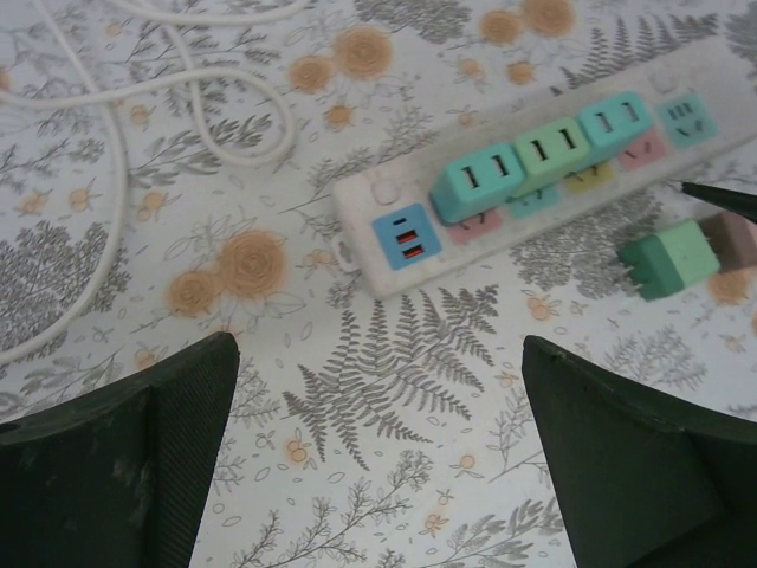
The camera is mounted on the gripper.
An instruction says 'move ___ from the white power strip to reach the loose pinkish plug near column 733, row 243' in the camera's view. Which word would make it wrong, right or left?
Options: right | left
left

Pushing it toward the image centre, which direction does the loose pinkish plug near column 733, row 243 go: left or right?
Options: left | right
left

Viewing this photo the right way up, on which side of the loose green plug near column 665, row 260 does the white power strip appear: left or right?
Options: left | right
left

